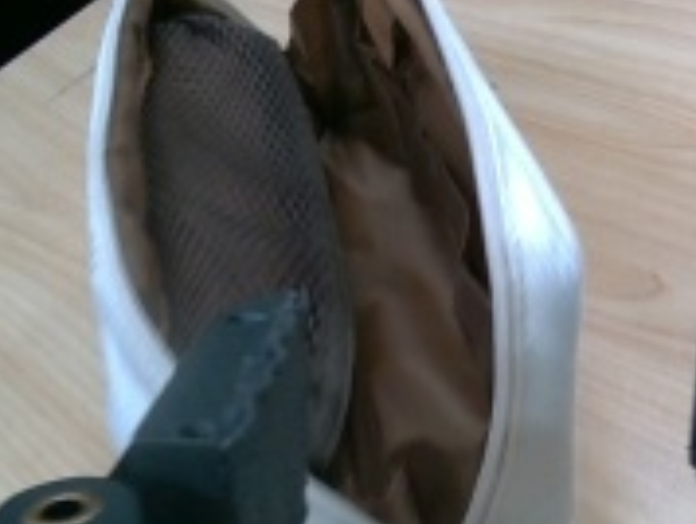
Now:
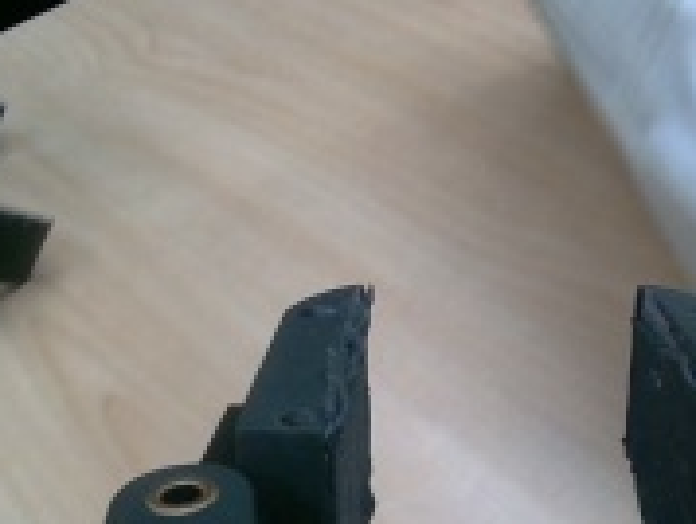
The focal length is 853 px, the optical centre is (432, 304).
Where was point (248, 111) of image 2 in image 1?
[26, 252]
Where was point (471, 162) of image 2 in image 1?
hidden
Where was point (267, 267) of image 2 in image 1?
[14, 424]
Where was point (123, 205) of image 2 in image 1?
out of view
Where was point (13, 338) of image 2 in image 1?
out of view
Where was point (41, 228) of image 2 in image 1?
out of view
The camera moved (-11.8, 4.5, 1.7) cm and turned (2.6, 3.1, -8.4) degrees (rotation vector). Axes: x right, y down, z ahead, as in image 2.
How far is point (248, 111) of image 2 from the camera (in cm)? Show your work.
Same point in image 1: (26, 252)
Lens distortion: small
With the camera's turn undone = (26, 252) rotated by (-2.6, -3.1, 8.4) degrees = (-21, 226)
Shift in x = -21 - 248 = -269 px
Pixels from centre = -21 - 432 = -453 px
Depth = (focal length × move right - pixels from centre × move ahead) / shift = (853 × (-11.8) - (-453) × 1.7) / (-269) = (-10065.4 - (-770.1)) / (-269) = -9295.3 / (-269) = 34.6 cm
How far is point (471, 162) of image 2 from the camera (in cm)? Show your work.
Same point in image 1: hidden, so can't triangulate
Depth by eye ≈ 29.9 cm
